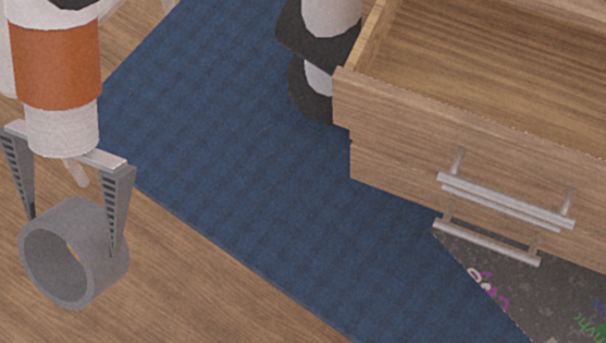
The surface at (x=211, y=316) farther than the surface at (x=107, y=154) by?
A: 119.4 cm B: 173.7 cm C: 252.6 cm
A: 119.4 cm
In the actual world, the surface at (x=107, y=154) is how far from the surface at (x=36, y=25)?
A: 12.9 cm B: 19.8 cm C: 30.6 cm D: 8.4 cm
A: 12.9 cm
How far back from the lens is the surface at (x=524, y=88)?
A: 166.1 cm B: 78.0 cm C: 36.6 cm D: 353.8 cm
B: 78.0 cm
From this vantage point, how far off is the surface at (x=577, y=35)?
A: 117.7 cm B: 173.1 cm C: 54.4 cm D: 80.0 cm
D: 80.0 cm
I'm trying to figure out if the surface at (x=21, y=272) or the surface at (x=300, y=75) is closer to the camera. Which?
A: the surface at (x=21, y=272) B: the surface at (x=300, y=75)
B: the surface at (x=300, y=75)
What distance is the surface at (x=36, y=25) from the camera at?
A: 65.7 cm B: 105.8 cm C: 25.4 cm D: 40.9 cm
A: 65.7 cm
